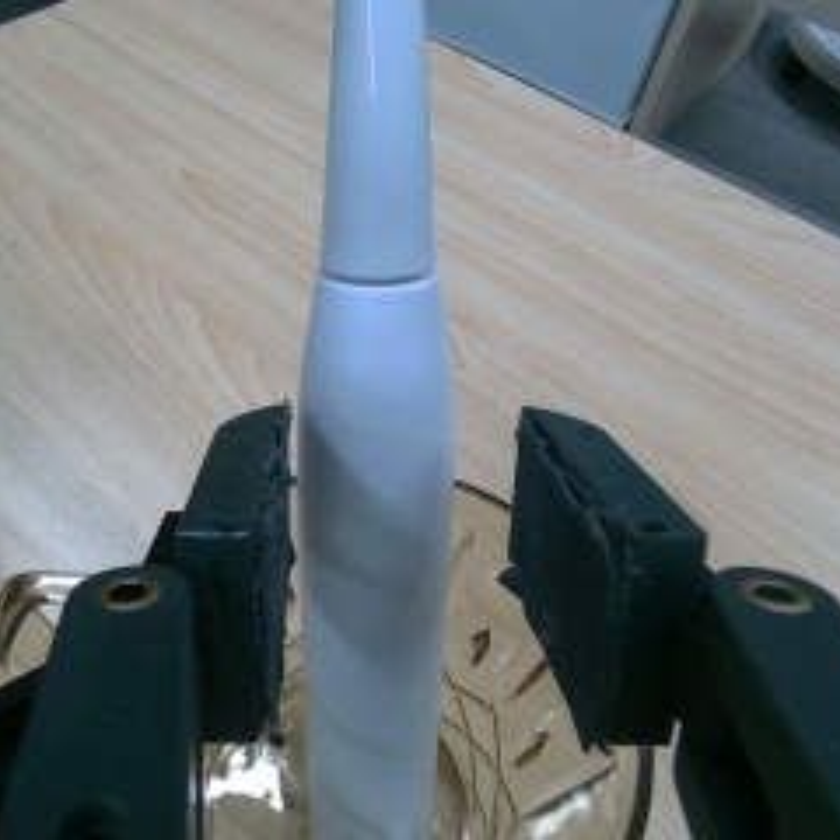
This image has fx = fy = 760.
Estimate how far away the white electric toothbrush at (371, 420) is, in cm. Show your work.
Actual span ≈ 2.0 cm
Opposite edges: (299, 420), (453, 420)
Span in the image = 453 − 299 = 154 px
Depth = focal length × actual span ÷ span in the image = 760 × 2.0 ÷ 154 = 9.9 cm
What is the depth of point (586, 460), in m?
0.088
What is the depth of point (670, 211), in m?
0.340
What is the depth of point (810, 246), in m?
0.333
